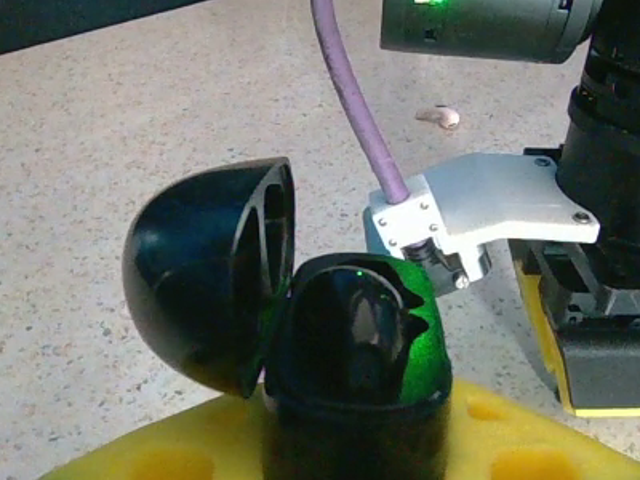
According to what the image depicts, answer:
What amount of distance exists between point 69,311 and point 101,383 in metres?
0.052

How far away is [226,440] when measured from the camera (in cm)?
7.7

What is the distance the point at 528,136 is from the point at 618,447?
258 millimetres

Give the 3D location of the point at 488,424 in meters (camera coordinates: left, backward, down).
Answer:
(-0.021, -0.078, 0.023)

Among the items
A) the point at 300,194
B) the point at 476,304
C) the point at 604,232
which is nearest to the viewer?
the point at 604,232

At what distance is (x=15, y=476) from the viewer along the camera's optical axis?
0.866 feet

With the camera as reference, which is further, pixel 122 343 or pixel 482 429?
pixel 122 343

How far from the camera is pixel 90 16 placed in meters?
0.588

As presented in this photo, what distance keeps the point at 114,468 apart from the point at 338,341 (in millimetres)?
29

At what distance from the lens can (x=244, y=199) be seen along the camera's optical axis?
0.235 feet

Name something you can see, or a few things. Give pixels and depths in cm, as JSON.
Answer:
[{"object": "case", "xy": [354, 400], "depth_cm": 6.2}]

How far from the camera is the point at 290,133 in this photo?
1.520 ft

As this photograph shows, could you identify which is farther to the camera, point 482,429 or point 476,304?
point 476,304

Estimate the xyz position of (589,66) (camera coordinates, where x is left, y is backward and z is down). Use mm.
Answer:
(-91, -201, -58)

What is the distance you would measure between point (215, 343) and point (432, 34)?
0.138 metres

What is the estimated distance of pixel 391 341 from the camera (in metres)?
0.066

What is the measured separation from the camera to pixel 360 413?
6.2cm

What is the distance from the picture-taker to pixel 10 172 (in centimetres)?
41.9
